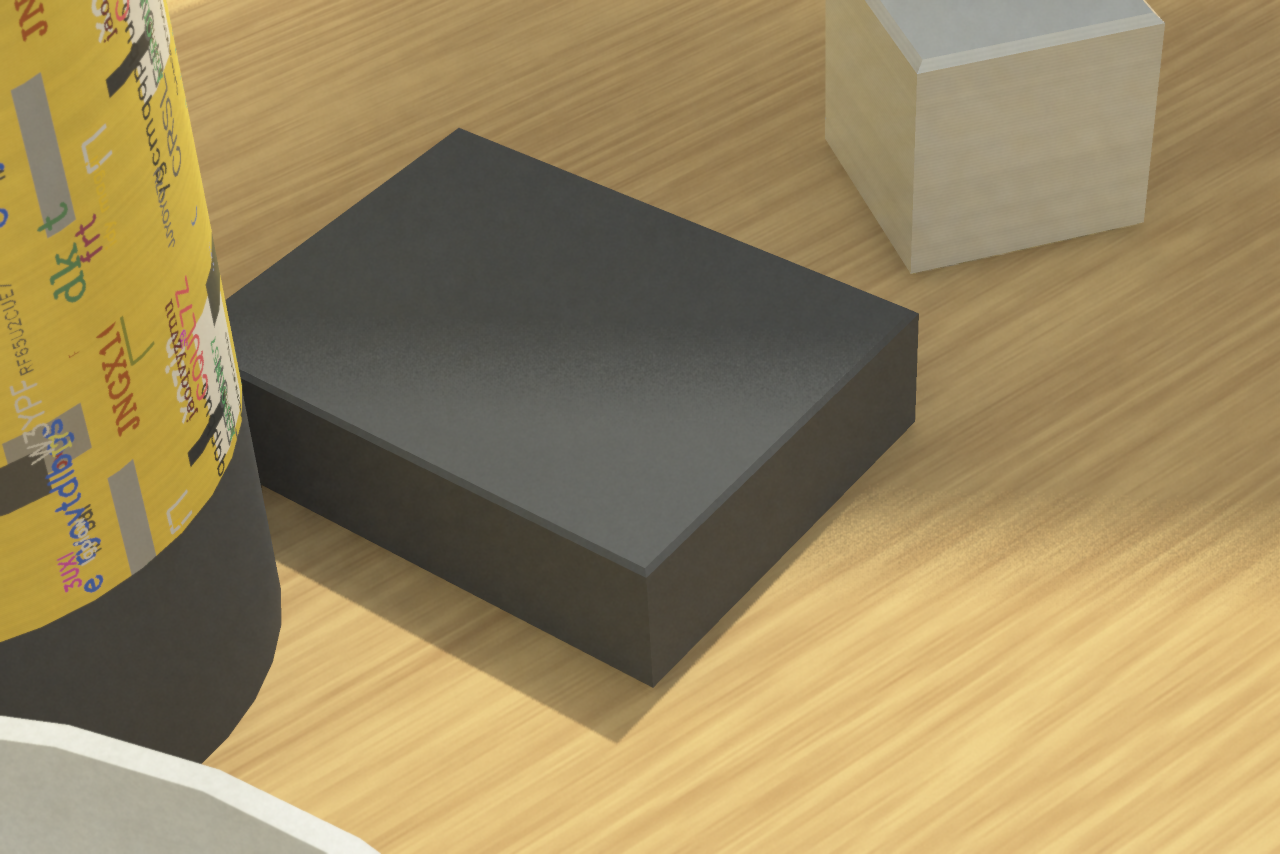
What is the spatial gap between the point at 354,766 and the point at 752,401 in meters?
0.079

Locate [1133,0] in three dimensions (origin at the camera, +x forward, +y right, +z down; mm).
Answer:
(410, 81, -70)

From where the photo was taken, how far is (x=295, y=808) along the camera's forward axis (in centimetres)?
24.2

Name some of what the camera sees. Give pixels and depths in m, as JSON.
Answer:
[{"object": "cube", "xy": [993, 119], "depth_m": 0.409}]

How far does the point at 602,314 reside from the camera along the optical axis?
0.385 metres

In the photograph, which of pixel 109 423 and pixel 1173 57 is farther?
pixel 1173 57

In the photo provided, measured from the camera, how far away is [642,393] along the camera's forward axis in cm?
37.0

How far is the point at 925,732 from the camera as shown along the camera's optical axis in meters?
0.348

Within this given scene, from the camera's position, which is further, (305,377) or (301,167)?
(301,167)

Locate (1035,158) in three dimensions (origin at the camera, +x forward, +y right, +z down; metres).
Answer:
(0.417, 0.066, -0.045)

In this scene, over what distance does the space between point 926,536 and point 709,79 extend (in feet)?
0.432

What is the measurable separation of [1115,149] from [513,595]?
0.439 feet

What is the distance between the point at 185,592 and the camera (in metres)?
0.333

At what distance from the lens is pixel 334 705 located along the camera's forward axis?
0.357 m

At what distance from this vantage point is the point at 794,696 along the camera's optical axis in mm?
355

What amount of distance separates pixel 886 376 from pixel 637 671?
6.3cm

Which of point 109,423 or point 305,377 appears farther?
point 305,377

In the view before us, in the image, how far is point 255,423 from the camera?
1.257ft
